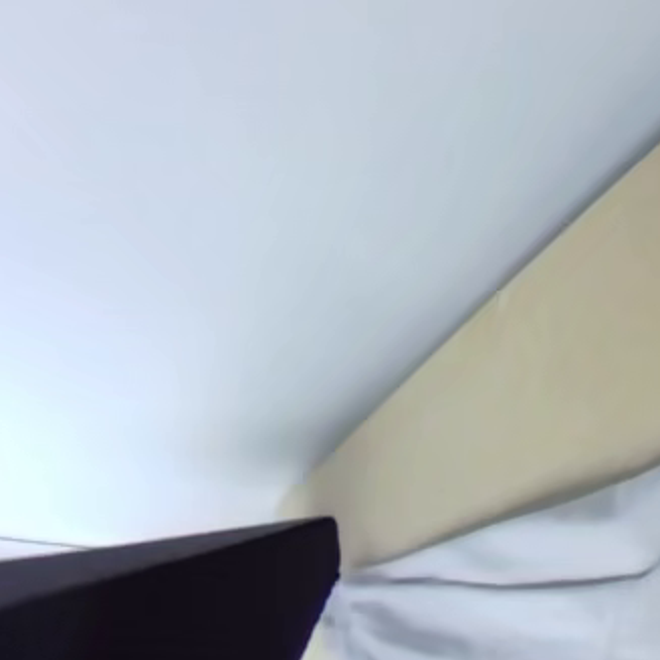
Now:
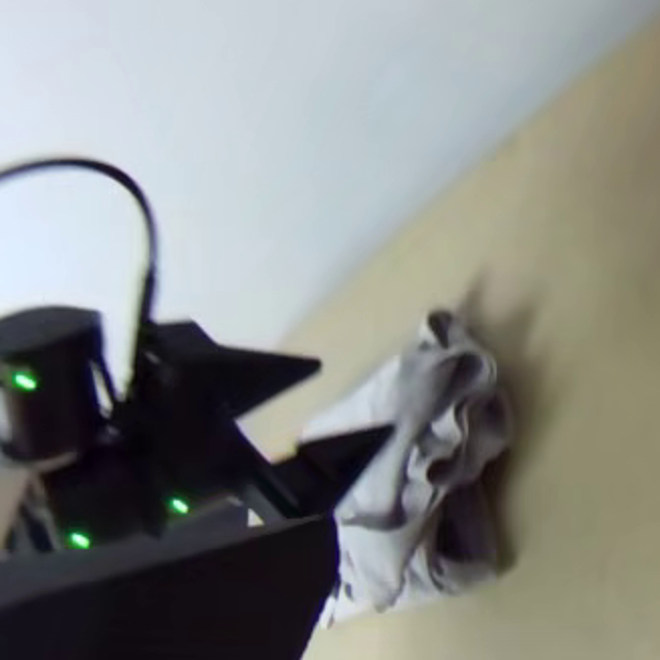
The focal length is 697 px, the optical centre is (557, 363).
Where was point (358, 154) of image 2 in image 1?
[329, 334]
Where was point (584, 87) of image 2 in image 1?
[554, 254]
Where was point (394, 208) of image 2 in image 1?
[379, 373]
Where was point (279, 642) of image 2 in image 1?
on the gripper
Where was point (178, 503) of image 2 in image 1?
out of view
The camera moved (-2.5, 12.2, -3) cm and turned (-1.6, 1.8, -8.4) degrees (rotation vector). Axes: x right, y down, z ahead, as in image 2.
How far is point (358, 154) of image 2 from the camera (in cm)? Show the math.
In image 1: (329, 334)
Lens distortion: too large to triangulate
Depth ≈ 60.3 cm
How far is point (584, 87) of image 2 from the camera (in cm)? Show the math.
In image 1: (554, 254)
Lens distortion: too large to triangulate
Depth ≈ 50.2 cm
